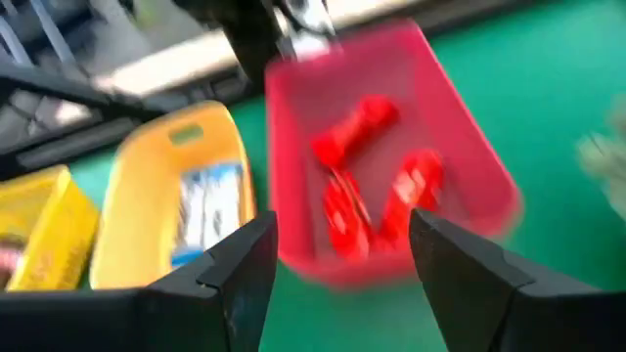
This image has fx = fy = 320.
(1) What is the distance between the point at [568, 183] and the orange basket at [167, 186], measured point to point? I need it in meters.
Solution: Roughly 0.325 meters.
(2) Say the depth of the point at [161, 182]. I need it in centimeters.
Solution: Roughly 30.2 centimeters from the viewpoint.
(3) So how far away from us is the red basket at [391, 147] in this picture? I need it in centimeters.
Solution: Close to 26.8 centimeters.
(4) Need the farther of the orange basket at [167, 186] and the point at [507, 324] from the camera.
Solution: It would be the orange basket at [167, 186].
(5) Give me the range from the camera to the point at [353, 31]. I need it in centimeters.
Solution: 36.3 centimeters.
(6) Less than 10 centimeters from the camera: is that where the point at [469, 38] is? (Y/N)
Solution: N
